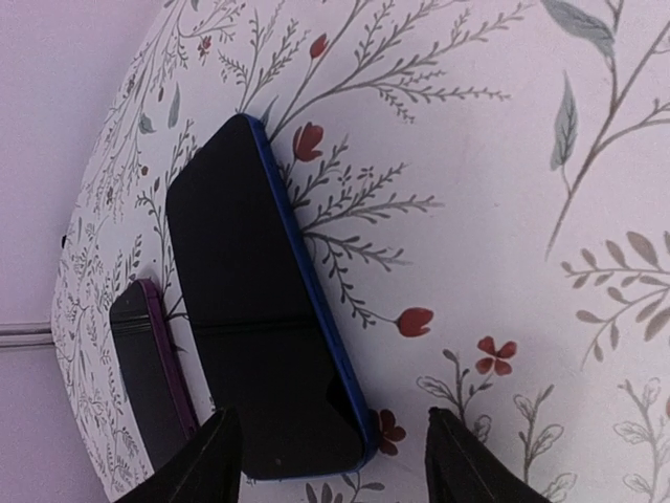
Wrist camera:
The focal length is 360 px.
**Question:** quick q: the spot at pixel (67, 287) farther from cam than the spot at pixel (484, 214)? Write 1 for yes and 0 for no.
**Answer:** 1

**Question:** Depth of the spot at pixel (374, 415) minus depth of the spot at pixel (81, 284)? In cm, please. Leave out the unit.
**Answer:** -17.8

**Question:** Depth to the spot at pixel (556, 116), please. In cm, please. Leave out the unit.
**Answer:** 8.0

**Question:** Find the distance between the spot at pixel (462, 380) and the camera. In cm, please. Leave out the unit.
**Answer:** 9.3

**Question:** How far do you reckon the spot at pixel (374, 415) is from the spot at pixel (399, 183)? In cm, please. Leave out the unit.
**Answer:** 7.5

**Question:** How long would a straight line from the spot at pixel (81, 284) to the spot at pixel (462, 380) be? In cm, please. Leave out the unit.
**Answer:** 34.0

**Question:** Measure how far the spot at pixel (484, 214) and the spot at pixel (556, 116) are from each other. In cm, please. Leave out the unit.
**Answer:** 3.5

